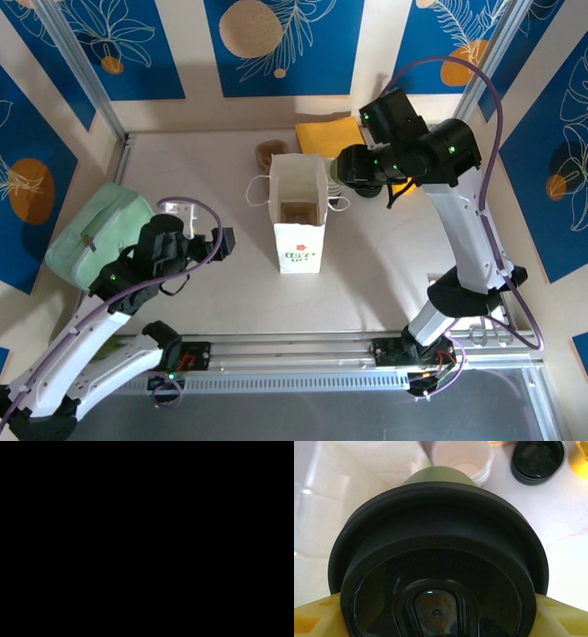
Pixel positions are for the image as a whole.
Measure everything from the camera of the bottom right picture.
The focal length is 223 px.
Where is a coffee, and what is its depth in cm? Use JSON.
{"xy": [437, 560], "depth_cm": 7.4}
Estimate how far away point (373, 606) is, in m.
0.081
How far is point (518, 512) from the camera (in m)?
0.083
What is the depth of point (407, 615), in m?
0.082
